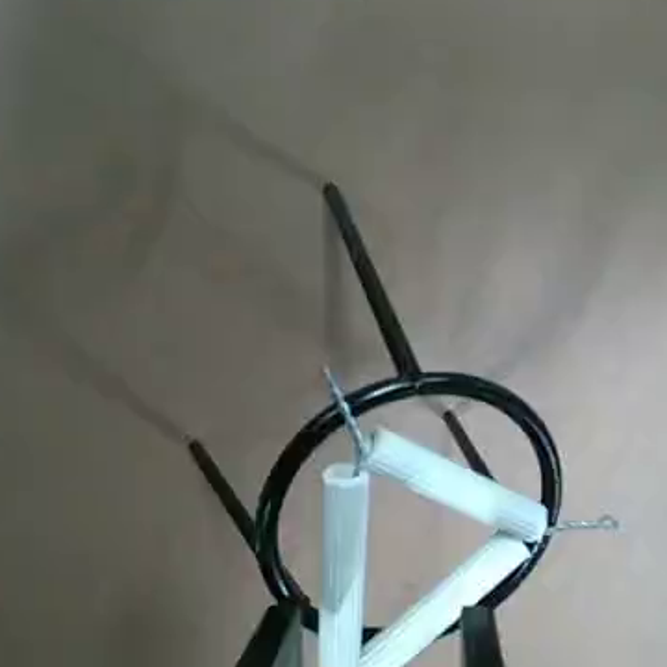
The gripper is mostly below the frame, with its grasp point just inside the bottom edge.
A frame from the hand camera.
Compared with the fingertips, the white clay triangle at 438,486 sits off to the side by 0.5 in right.
